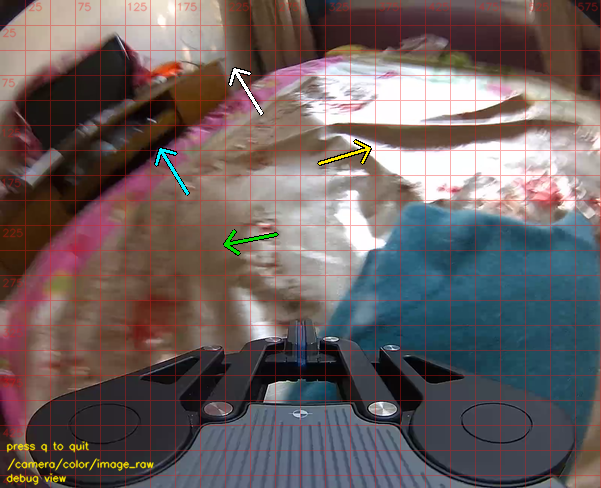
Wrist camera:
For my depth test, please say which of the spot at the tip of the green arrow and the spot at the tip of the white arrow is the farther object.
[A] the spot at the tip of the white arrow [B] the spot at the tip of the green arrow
A
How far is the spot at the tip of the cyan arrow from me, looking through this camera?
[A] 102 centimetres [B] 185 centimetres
A
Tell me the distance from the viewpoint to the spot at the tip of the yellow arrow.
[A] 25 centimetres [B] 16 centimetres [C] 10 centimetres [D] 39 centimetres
D
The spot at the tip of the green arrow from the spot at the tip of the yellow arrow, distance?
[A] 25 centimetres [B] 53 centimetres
A
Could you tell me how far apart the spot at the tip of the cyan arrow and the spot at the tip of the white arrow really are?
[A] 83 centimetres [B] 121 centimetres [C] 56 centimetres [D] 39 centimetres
B
